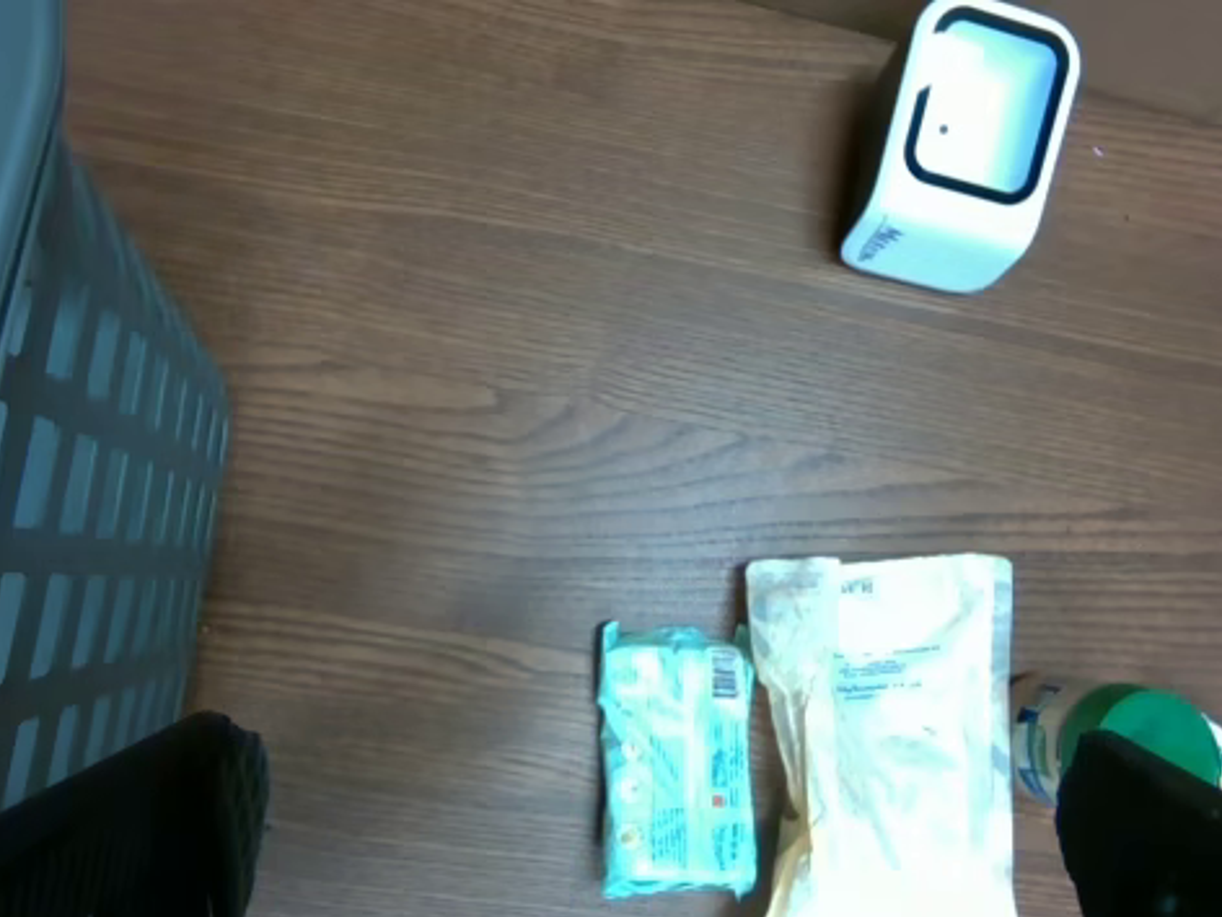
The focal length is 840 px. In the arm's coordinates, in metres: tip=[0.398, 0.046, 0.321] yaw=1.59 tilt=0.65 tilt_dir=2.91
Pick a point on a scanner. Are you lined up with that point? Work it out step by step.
Scanner: at (964, 141)
Where the gripper would land, going straight down: (528, 646)
Offset right in the picture ≈ 0.200 m
Offset up in the picture ≈ 0.248 m
Picture right, in the arm's axes = (cos(yaw), sin(yaw)) = (cos(1.59), sin(1.59)) = (-0.019, 1.000)
Picture up, in the arm's axes = (-sin(yaw), cos(yaw)) = (-1.000, -0.019)
Move = offset right × picture right + offset up × picture up = 0.200 × (-0.019, 1.000) + 0.248 × (-1.000, -0.019) = (-0.252, 0.195) m
Goal = tip + move = (0.398, 0.046) + (-0.252, 0.195) = (0.146, 0.241) m
Distance to move = √((-0.252)² + 0.195²) = 0.319 m
Lined up (within 0.02 m)? 0.319 ≥ 0.02, so no
